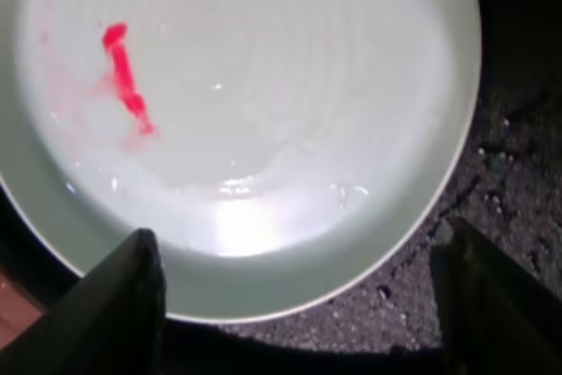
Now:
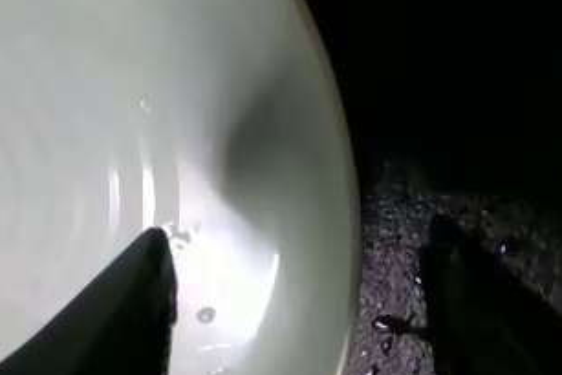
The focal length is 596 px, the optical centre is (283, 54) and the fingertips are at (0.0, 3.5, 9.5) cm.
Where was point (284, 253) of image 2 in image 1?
[433, 94]
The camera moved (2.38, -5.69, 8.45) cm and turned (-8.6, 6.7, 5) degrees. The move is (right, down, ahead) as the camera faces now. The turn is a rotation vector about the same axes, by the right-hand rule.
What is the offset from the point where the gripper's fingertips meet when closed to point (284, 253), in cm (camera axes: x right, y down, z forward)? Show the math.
Same point in image 1: (433, 94)
Lens distortion: small
With the camera's turn undone = (433, 94) rotated by (8.6, -6.7, -5) degrees = (360, -6)
Parallax in y = -6 - 253 = -259 px
Pixels from centre = -6 - 54 = -60 px
Depth = (focal length * move down - pixels from centre * move ahead) / parallax = (596 * (-5.69) - (-60) * 8.45) / (-259) = (-3391.24 - (-507)) / (-259) = -2884.24 / (-259) = 11.1 cm
Right of the camera = (x - centre x) * depth / focal length = (284 - 283) * 11.1 / 596 = 0.0 cm
Down from the camera = (y - centre y) * depth / focal length = (253 - 54) * 11.1 / 596 = 3.7 cm
From the fingertips = (right, down, depth) - fingertips = (0.0, 3.7, 11.1) - (0.0, 3.5, 9.5) = (0.0, 0.2, 1.6) cm
Is that point where the fingertips would close? maybe
